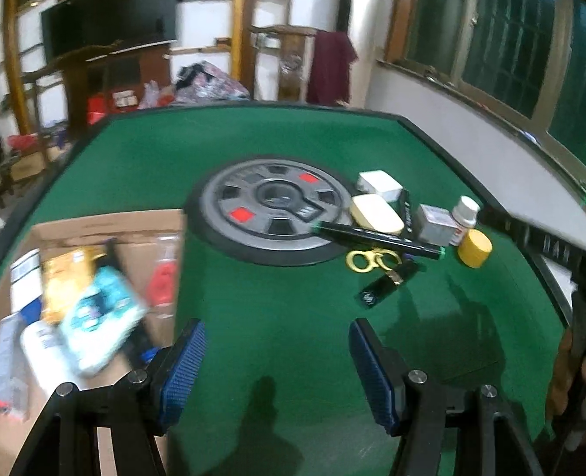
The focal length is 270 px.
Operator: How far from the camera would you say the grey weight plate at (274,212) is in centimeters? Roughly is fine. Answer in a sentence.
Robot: In this image, the depth of the grey weight plate at (274,212) is roughly 32 cm.
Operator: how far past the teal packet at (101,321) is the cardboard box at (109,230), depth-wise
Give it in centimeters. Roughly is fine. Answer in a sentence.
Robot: Relative to the teal packet at (101,321), the cardboard box at (109,230) is further back by 8 cm.
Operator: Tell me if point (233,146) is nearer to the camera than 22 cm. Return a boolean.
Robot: false
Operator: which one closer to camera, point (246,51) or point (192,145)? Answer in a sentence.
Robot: Between point (246,51) and point (192,145), the one that comes first in depth is point (192,145).
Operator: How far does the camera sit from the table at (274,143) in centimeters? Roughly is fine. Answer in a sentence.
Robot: The table at (274,143) lies at roughly 46 cm from the camera.
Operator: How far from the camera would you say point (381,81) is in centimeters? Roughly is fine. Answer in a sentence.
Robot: Seen from the camera, point (381,81) lies at a depth of 176 cm.
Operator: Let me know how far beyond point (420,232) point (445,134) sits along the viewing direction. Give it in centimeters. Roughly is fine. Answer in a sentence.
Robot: Along the optical axis, point (445,134) is offset behind point (420,232) by 99 cm.
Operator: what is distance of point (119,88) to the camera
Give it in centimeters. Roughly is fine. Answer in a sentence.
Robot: Seen from the camera, point (119,88) lies at a depth of 164 cm.
